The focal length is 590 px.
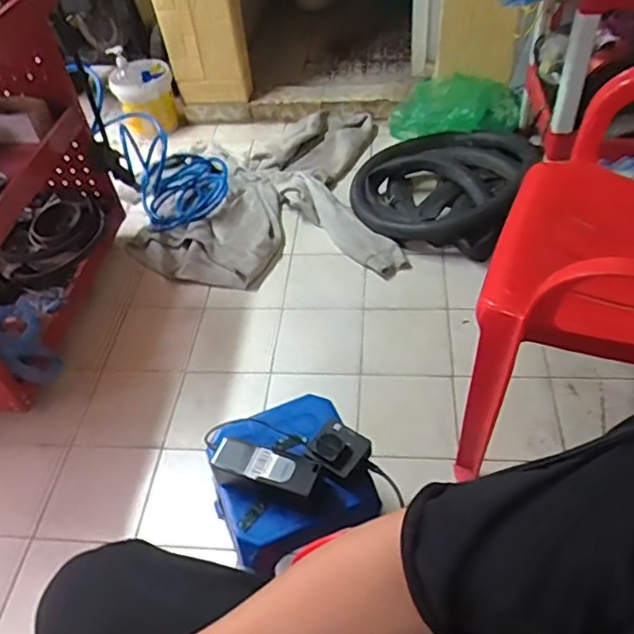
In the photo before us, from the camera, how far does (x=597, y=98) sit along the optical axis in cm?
109.8

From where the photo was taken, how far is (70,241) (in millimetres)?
1571

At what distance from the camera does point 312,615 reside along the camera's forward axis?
0.414 meters

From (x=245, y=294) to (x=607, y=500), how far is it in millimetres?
1295

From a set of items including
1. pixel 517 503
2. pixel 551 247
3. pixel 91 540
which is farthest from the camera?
pixel 91 540

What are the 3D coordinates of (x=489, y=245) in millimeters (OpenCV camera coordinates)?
(454, -188, 1569)

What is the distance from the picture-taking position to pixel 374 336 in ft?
4.721

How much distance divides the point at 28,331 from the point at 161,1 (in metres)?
1.273

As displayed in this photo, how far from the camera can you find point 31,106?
1464 mm

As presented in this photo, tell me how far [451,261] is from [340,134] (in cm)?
73.4

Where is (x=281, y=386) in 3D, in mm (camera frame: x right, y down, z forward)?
(-81, 159, 1357)

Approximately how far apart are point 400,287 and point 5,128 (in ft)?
3.421

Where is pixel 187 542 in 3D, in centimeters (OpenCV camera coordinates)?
(-24.2, 42.3, 111.1)

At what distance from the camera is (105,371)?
1442 millimetres

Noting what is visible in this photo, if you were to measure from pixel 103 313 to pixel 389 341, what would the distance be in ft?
2.376

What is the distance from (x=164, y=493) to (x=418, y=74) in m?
1.855

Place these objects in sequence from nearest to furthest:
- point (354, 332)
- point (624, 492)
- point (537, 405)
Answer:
point (624, 492), point (537, 405), point (354, 332)

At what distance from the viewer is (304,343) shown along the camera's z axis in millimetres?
1417

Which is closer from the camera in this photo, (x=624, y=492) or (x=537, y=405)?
(x=624, y=492)

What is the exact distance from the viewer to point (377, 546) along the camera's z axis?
411mm

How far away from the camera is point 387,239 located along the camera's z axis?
64.95 inches

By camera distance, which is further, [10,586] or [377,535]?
[10,586]

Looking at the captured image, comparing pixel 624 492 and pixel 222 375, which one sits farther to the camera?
pixel 222 375
